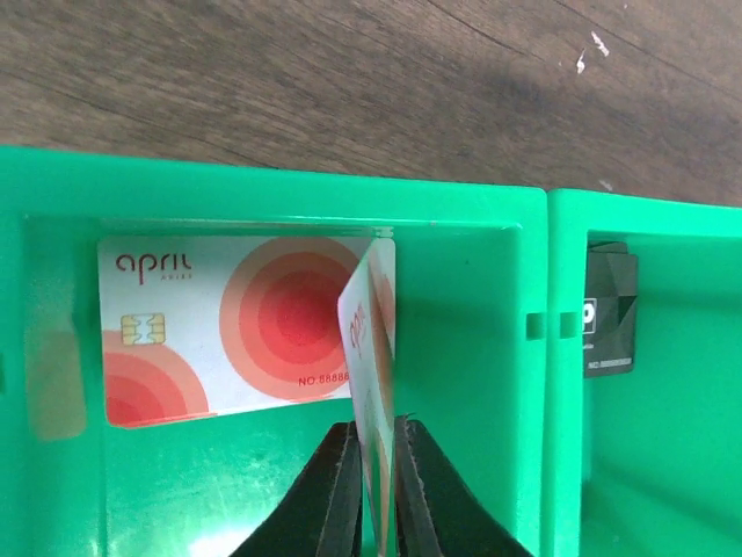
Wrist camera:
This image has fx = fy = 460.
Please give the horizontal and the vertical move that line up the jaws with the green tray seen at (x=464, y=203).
0.02 m to the right, 0.04 m up
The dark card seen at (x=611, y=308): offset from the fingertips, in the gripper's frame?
0.10 m to the right, 0.02 m down, 0.10 m forward
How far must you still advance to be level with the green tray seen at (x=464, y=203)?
~0.03 m
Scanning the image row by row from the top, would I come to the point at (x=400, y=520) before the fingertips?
no
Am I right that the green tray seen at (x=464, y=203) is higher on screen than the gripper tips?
yes
